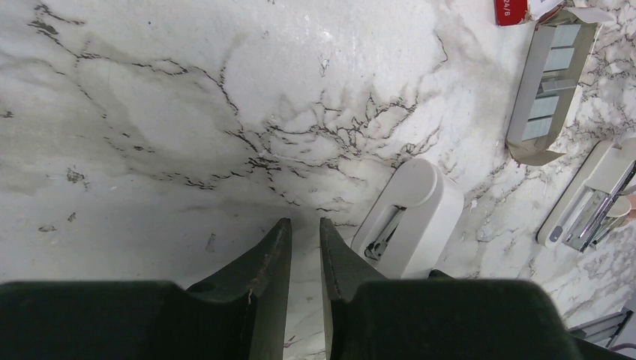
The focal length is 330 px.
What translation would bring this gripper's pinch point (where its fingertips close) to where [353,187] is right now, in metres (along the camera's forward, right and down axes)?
(0.014, 0.024, -0.017)

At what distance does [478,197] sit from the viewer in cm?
22.2

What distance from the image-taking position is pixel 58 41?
0.293 ft

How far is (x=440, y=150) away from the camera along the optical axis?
0.605ft

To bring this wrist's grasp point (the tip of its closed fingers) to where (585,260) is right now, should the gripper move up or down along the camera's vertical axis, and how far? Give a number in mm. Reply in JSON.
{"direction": "down", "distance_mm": 75}

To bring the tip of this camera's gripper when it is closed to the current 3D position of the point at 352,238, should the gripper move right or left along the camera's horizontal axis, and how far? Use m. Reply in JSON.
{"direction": "right", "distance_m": 0.024}

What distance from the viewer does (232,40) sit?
110 millimetres

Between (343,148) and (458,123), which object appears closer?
(343,148)

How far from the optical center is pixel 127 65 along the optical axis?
0.099 metres

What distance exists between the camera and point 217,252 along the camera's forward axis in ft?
0.461

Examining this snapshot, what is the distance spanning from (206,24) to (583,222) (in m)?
0.324

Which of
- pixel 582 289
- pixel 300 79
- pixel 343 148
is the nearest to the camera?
pixel 300 79

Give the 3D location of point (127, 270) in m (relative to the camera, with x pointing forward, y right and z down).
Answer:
(0.124, -0.075, 0.033)

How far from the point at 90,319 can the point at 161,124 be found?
0.091 meters

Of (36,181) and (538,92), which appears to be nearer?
(36,181)

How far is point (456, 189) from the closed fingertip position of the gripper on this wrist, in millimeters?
74

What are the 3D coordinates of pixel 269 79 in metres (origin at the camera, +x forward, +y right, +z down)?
(0.122, -0.019, -0.039)

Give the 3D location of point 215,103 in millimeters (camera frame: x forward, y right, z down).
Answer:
(116, -38, -29)

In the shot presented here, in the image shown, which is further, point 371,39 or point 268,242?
point 371,39

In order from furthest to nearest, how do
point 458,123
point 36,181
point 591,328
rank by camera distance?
point 591,328
point 458,123
point 36,181

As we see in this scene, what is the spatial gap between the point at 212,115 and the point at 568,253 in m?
0.404

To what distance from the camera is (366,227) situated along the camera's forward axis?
6.84 inches

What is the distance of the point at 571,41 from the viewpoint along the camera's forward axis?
19.2cm

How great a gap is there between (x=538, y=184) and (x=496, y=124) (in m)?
0.096

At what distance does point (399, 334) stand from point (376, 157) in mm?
136

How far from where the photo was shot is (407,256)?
0.498 ft

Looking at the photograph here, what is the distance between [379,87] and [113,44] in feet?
0.334
